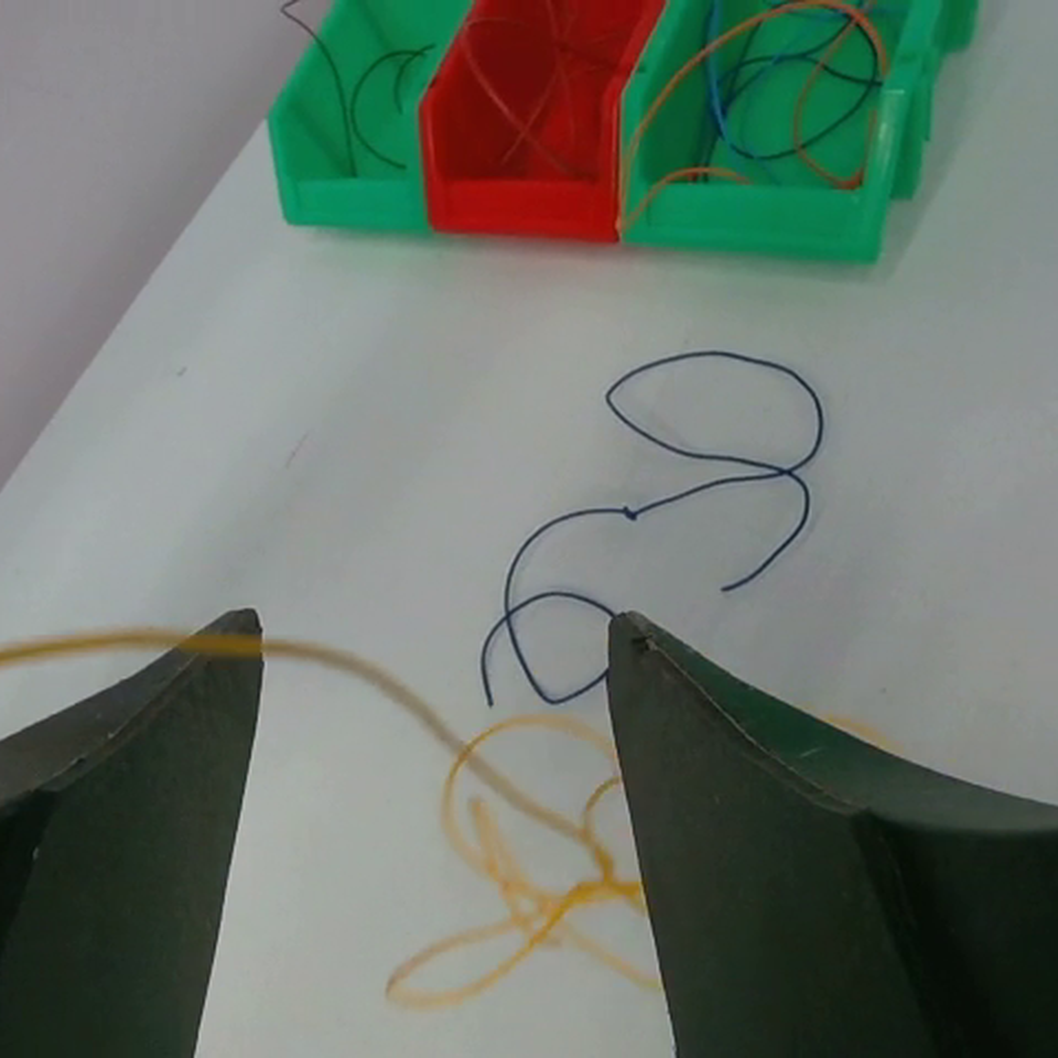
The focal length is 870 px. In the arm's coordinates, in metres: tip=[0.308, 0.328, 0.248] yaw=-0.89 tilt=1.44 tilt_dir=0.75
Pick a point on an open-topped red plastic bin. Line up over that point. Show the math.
Open-topped red plastic bin: pixel (519, 120)
Going straight down, the gripper lands at: (720, 851)
Error right in the image ≈ -0.038 m
Error up in the image ≈ 0.406 m
Image right, in the arm's axes = (cos(yaw), sin(yaw)) = (cos(-0.89), sin(-0.89)) = (0.629, -0.777)
Image up, in the arm's axes = (-sin(yaw), cos(yaw)) = (0.777, 0.629)
Move = error right × image right + error up × image up = -0.038 × (0.629, -0.777) + 0.406 × (0.777, 0.629) = (0.292, 0.285) m
New position = tip + move = (0.308, 0.328) + (0.292, 0.285) = (0.600, 0.613) m
Length of the move = √(0.292² + 0.285²) = 0.408 m
Lined up to begin with (within 0.02 m)? 0.408 ≥ 0.02, so no
